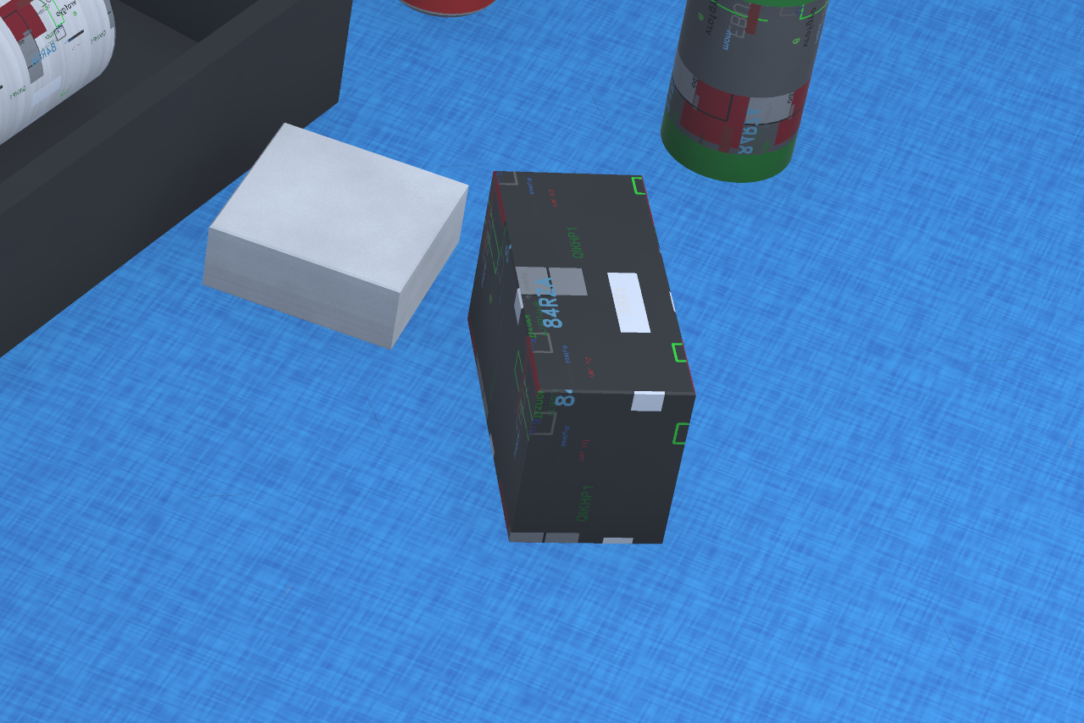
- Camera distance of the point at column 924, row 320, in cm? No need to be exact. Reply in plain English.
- I'd say 168 centimetres.
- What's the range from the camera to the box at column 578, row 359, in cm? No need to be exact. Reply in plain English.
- The depth is 151 centimetres.
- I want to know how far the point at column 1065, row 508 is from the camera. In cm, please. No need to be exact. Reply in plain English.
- Approximately 161 centimetres.
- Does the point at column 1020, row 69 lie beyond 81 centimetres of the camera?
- Yes.
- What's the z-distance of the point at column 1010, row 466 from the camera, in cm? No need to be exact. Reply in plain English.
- The depth is 162 centimetres.
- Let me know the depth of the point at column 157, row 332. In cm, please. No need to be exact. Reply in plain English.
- Approximately 161 centimetres.
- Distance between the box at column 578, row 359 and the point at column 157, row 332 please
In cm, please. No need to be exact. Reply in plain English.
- The distance is about 19 centimetres.
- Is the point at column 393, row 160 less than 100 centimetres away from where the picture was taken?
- No.
